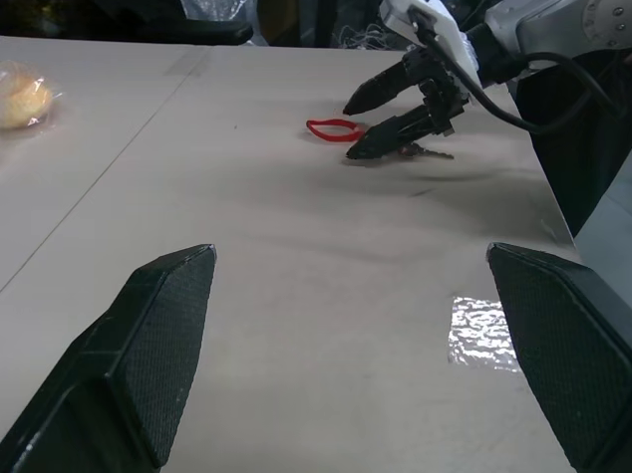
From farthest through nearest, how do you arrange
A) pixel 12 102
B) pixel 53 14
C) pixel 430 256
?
pixel 53 14 > pixel 12 102 > pixel 430 256

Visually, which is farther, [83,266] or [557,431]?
[83,266]

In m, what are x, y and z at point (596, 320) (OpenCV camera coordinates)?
(0.046, 0.014, 0.063)

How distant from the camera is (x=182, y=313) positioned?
8.0 centimetres

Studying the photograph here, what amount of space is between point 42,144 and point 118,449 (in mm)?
430

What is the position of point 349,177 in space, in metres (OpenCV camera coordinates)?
(0.028, -0.049, 0.330)

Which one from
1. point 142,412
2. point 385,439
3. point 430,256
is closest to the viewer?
point 142,412

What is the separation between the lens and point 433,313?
232mm

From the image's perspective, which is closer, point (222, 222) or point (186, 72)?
point (222, 222)

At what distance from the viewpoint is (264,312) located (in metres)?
0.235

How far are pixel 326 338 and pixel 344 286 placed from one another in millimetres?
38

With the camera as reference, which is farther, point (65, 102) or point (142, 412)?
point (65, 102)

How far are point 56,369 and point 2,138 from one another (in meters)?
0.457

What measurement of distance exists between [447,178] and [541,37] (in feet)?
0.393

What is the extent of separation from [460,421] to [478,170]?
218 mm

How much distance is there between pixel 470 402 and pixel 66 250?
28.0 cm

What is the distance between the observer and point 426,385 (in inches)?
7.92

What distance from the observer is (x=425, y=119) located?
0.318 metres

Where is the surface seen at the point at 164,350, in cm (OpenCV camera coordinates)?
(-2.7, 2.1, 7.1)

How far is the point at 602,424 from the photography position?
6.2cm

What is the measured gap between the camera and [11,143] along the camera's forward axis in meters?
0.393

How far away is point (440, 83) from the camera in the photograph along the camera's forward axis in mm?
303

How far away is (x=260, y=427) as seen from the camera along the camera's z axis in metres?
0.187
